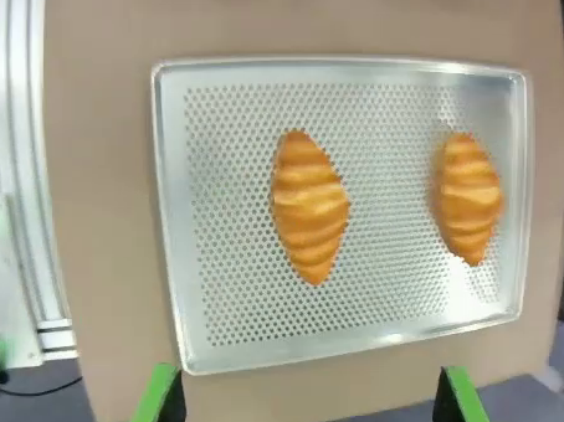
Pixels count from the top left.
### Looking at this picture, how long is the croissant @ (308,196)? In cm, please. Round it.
It's about 14 cm long.

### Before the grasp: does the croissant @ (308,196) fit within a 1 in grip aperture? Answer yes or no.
no

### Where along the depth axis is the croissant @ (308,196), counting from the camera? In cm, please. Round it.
I'd say 39 cm.

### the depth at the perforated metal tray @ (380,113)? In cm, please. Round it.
Depth: 44 cm.

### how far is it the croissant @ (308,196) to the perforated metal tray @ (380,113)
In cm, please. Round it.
They're about 12 cm apart.

